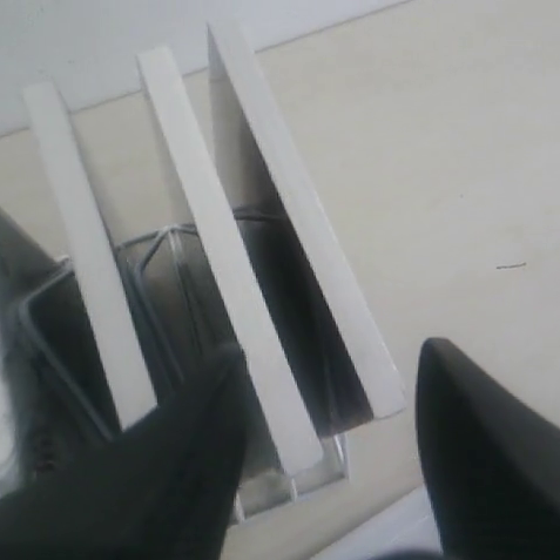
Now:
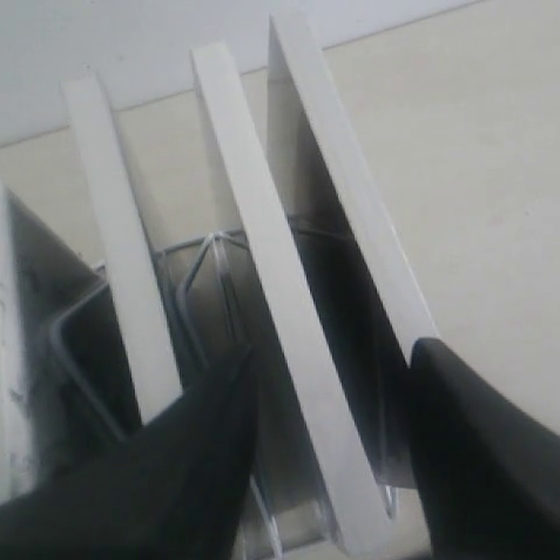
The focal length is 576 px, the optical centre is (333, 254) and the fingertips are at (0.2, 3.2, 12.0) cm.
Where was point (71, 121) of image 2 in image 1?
[31, 124]
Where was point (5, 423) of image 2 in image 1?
out of view
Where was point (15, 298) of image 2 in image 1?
out of view
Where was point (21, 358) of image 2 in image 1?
out of view
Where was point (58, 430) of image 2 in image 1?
[30, 394]
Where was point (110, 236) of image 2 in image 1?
[74, 232]
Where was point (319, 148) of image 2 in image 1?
[258, 147]
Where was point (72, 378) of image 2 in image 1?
[41, 351]
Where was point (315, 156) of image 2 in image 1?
[255, 153]
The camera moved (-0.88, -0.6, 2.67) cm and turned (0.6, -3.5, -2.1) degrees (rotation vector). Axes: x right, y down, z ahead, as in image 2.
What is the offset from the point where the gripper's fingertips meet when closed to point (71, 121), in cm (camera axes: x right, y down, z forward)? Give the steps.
Same point in image 1: (31, 124)
Lens distortion: small
With the camera's turn undone = (31, 124) rotated by (-0.6, 3.5, 2.1) degrees = (80, 124)
Shift in x = 80 - 71 = 9 px, too small to triangulate
Depth by eye ≈ 17.0 cm
Right of the camera = (x - centre x) * depth / focal length = (71 - 333) * 17.0 / 576 = -7.7 cm
Down from the camera = (y - centre y) * depth / focal length = (121 - 254) * 17.0 / 576 = -3.9 cm
From the fingertips = (right, down, depth) - fingertips = (-7.7, -3.9, 17.0) - (0.2, 3.2, 12.0) = (-7.9, -7.1, 5.0) cm
Is that point where the fingertips would close? no
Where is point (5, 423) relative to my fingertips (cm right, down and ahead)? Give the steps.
Same point in image 1: out of view, so can't triangulate
Depth by eye ≈ 13.2 cm
Right of the camera = (x - centre x) * depth / focal length = (5 - 333) * 13.2 / 576 = -7.5 cm
Down from the camera = (y - centre y) * depth / focal length = (423 - 254) * 13.2 / 576 = 3.9 cm
From the fingertips = (right, down, depth) - fingertips = (-7.5, 3.9, 13.2) - (0.2, 3.2, 12.0) = (-7.7, 0.7, 1.2) cm
Is that point where the fingertips would close? no
